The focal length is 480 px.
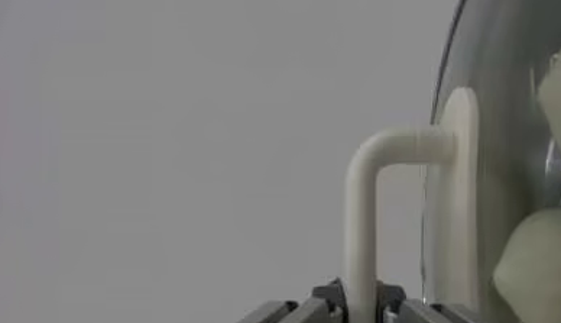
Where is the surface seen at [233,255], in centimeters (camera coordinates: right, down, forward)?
(-4.9, 10.2, 52.2)

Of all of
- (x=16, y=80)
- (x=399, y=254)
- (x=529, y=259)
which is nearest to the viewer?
(x=529, y=259)

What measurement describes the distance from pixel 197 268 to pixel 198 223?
48 mm

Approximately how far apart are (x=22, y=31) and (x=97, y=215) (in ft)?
0.717

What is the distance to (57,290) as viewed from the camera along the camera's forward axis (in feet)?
1.753

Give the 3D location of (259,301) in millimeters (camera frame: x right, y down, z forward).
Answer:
(-21, 152, 518)

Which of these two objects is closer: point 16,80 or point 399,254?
point 399,254

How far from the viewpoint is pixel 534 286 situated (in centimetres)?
22.5

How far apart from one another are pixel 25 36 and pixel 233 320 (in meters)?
0.384

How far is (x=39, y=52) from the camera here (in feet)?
1.825

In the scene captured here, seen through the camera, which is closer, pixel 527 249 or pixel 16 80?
pixel 527 249

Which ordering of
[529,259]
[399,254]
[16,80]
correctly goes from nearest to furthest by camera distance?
[529,259]
[399,254]
[16,80]

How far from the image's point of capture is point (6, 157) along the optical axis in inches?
21.71

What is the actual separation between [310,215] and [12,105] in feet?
1.133

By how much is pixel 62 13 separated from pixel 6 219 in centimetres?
23.1

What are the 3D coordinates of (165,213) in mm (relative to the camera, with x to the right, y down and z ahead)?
(-122, 56, 530)

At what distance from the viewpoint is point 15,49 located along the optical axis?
0.558 metres

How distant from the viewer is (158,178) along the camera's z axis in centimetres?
53.3

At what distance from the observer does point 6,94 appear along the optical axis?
55.6cm

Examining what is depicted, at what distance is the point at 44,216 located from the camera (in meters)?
0.542

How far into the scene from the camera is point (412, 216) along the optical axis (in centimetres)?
51.2

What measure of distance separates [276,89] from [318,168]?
9.9cm

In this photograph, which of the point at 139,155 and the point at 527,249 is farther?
the point at 139,155
